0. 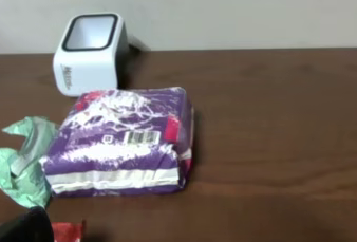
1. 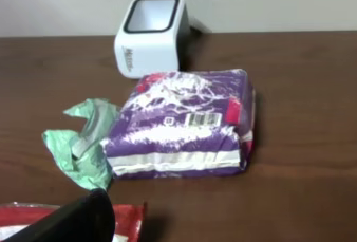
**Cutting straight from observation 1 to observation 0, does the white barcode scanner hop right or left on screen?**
left

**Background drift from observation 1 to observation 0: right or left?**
left

